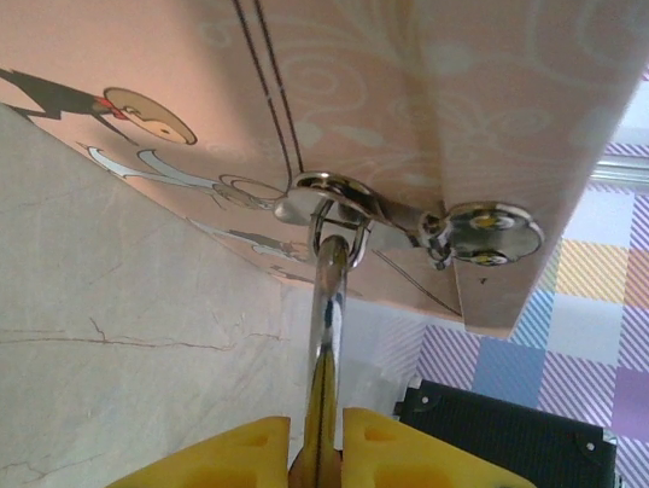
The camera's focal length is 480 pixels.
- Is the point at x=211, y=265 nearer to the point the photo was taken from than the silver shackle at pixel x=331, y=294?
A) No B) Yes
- A
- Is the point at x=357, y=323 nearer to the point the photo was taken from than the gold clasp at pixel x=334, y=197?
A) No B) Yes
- A
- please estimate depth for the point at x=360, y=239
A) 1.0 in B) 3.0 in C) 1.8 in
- B
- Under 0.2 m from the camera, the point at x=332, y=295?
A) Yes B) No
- A
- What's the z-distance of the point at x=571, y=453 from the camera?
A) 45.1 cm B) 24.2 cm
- A
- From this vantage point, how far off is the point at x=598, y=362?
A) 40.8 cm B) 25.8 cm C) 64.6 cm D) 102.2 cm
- C
